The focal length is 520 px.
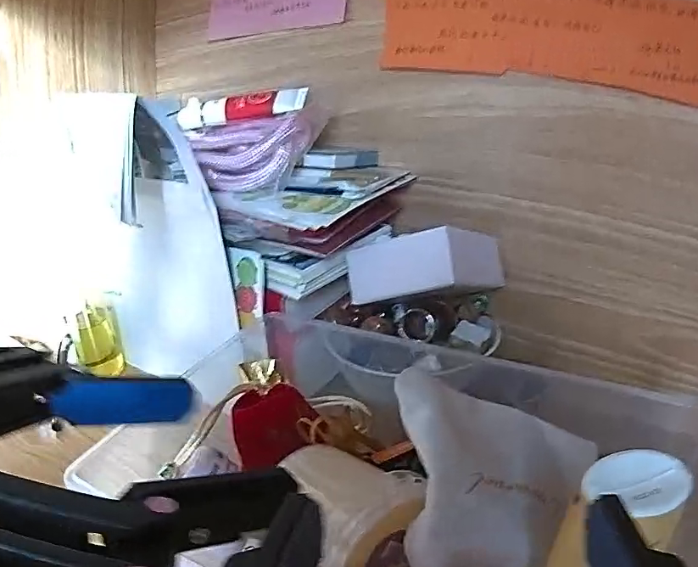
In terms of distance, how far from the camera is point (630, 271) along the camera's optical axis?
28.9cm

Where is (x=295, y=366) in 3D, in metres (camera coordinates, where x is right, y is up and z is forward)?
(-0.033, -0.050, 0.321)

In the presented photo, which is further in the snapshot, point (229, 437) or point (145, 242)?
point (145, 242)

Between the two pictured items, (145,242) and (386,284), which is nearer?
(386,284)

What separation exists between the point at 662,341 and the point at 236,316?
0.876 feet

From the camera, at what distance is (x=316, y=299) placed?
32.5 centimetres

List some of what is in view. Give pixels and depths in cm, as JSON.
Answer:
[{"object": "white cloth pouch", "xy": [485, 518], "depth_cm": 15.9}]

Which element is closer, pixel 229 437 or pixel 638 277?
pixel 229 437

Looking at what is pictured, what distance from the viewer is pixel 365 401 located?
1.000 ft

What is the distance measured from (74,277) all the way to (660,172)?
1.444 feet

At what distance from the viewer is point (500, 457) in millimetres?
179

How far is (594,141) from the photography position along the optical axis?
27.9 centimetres

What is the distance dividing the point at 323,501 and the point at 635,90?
268 mm

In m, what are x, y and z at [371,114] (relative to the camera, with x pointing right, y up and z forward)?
(0.013, 0.121, 0.363)

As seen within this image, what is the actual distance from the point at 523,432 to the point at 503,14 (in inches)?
9.68

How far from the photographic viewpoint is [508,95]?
0.992 ft

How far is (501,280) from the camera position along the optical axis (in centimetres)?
33.5

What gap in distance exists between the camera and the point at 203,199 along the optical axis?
284 mm
